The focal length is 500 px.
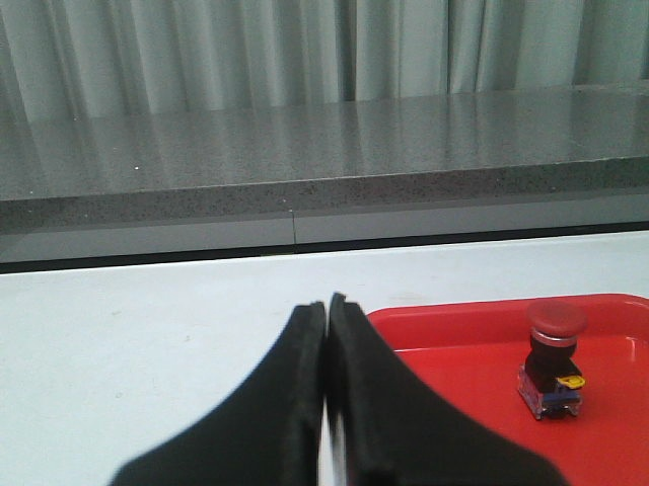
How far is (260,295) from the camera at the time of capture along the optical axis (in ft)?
1.795

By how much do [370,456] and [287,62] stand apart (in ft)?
3.464

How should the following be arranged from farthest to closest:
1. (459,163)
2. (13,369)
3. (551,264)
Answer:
(459,163), (551,264), (13,369)

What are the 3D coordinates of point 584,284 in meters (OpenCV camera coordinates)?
(0.270, 0.066, 0.522)

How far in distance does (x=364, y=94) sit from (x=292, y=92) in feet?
0.517

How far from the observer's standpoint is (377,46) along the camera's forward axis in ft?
3.467

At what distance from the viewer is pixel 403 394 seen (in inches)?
3.06

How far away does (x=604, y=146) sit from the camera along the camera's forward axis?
0.643 meters

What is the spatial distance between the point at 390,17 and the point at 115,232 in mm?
713

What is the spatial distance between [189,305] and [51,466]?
21.1cm

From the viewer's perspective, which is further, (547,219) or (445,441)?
(547,219)

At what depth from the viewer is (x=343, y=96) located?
1100 millimetres

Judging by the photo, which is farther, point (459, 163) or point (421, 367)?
point (459, 163)

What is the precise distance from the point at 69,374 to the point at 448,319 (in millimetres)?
337

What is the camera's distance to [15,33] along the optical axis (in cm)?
102.6

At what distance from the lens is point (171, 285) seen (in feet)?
1.912

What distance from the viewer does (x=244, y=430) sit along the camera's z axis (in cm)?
6.8

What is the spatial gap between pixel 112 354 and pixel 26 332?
116 millimetres

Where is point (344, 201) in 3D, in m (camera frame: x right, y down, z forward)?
(0.023, -0.023, 0.614)

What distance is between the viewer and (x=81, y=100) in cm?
111.0

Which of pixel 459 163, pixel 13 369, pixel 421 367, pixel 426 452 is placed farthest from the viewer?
pixel 459 163

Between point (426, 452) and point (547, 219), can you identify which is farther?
point (547, 219)

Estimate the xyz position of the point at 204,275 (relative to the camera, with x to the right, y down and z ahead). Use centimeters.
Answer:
(-14.6, 6.7, 59.9)
